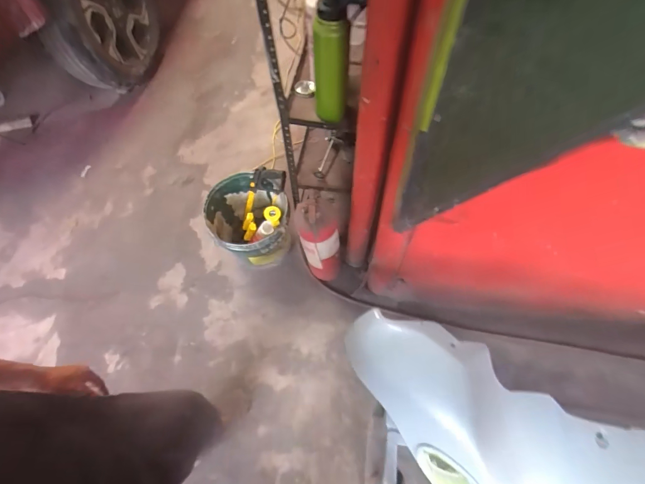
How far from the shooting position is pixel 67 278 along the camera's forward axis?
1.465 metres

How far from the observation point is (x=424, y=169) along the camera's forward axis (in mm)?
644

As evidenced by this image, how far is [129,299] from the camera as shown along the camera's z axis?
1415 millimetres

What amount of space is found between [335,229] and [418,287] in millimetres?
362

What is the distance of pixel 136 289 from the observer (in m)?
1.437

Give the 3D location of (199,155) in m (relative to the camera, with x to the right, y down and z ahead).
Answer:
(-0.629, -0.443, 1.723)

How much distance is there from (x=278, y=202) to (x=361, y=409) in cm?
77.1

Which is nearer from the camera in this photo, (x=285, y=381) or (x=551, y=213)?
(x=551, y=213)

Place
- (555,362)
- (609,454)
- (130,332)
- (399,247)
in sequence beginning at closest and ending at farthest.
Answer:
(609,454), (399,247), (555,362), (130,332)

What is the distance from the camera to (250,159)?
1913 mm

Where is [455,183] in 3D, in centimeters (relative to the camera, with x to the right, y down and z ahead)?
(26.0, -11.4, 66.5)

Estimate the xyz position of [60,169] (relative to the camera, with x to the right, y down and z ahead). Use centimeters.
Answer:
(-129.5, -35.9, 166.6)

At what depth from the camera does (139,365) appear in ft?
4.156

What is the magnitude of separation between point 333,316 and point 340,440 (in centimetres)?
41.4

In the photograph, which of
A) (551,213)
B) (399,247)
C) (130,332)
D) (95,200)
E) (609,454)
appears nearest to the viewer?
(609,454)

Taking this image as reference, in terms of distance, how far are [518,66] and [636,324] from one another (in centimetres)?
124.0

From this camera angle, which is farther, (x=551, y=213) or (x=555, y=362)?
(x=555, y=362)

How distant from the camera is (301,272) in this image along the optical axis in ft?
4.598

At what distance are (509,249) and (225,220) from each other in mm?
980

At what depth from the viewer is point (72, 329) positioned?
1354 mm

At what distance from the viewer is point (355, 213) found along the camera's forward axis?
106.8 cm

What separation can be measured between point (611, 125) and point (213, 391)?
129.9 centimetres

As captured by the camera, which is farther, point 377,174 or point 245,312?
point 245,312
